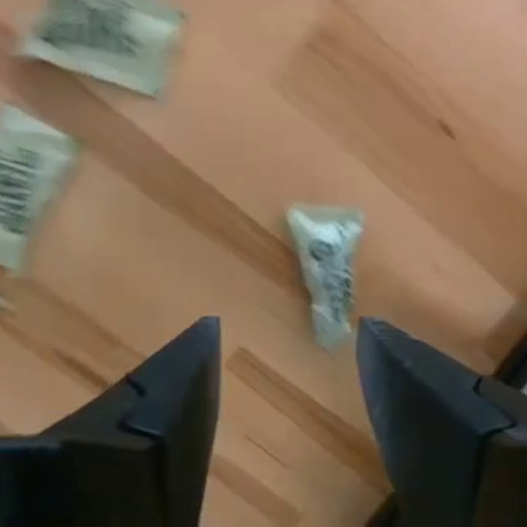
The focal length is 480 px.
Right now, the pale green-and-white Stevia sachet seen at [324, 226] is 9 centimeters from the gripper tips.
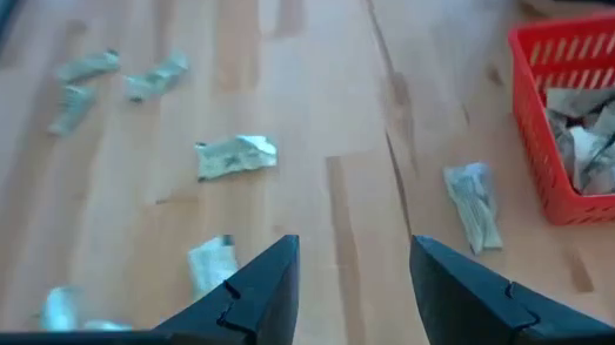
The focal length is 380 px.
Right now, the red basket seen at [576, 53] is 20 centimeters from the gripper tips.
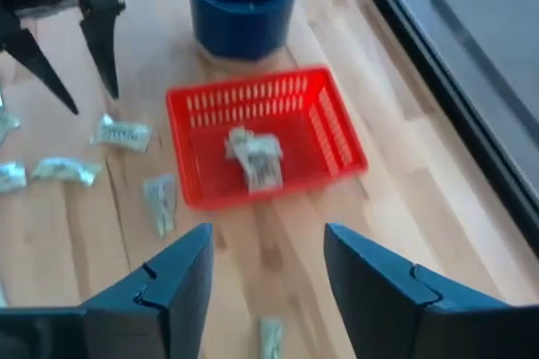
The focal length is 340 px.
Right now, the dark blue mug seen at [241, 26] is 26 centimeters from the gripper tips.
